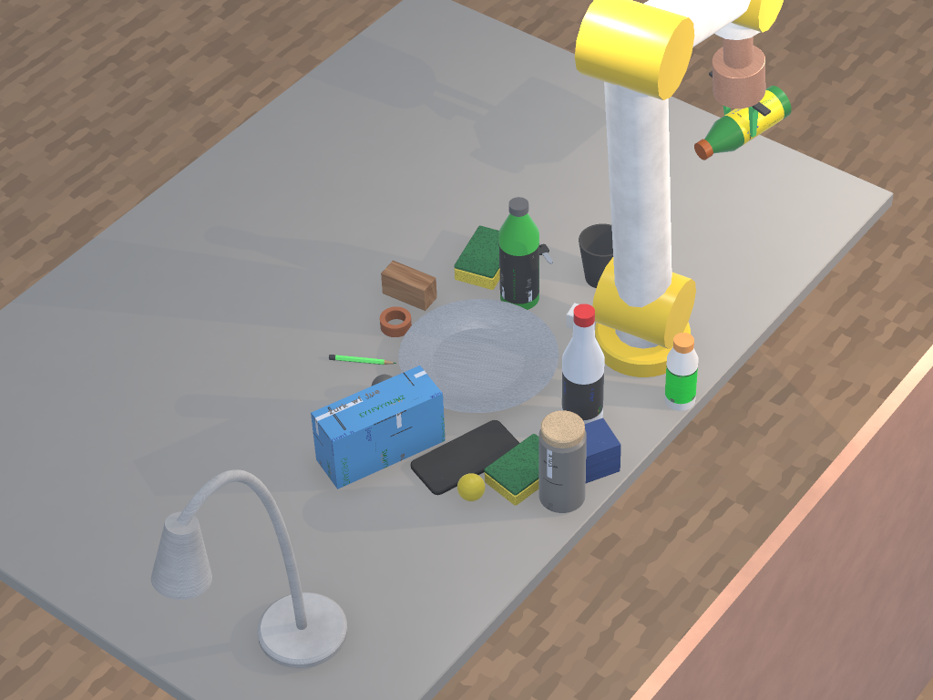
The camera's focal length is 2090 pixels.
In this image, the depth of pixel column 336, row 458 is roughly 10ft.
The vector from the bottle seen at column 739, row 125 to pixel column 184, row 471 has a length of 3ft.
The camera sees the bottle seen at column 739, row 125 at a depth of 11ft.
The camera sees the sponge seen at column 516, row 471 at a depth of 10ft.
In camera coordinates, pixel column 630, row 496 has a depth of 13ft.
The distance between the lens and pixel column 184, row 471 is 10ft.
